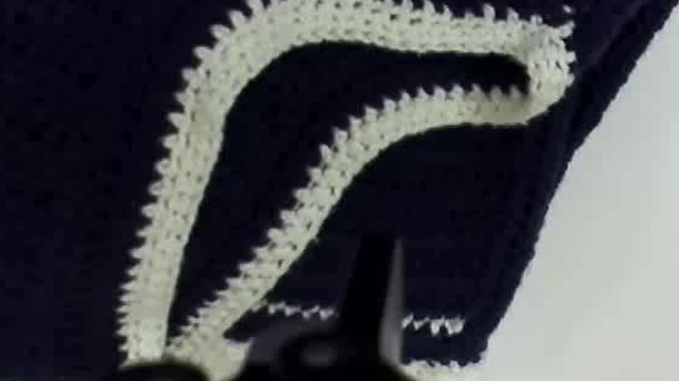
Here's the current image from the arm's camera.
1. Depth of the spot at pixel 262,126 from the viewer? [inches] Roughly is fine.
about 12 inches
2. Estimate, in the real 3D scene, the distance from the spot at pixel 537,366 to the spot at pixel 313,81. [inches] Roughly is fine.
about 11 inches
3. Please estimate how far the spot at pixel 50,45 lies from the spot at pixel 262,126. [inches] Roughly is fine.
about 3 inches
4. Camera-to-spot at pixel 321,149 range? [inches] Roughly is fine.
about 13 inches
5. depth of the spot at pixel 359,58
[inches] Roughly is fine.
about 13 inches
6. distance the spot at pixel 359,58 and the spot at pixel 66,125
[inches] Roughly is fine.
about 4 inches
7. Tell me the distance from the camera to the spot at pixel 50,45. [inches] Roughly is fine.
about 11 inches
